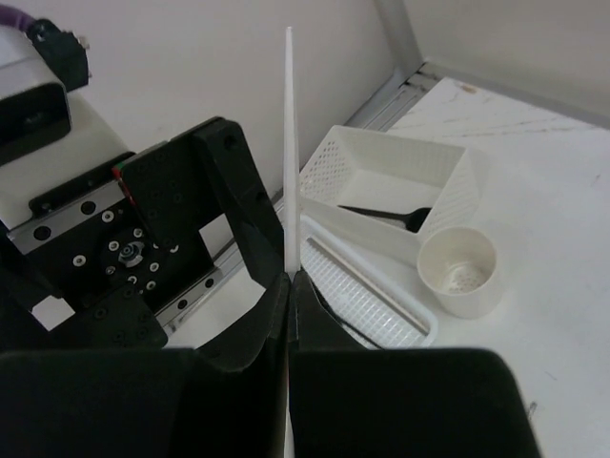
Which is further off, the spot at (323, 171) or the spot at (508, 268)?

The spot at (323, 171).

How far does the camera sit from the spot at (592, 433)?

31.8 cm.

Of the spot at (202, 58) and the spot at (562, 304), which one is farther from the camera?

The spot at (202, 58).

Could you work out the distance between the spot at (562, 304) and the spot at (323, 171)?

33.2 cm.

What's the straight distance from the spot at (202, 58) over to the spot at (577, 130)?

51.5 cm.

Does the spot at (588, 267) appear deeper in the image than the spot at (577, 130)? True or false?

False.

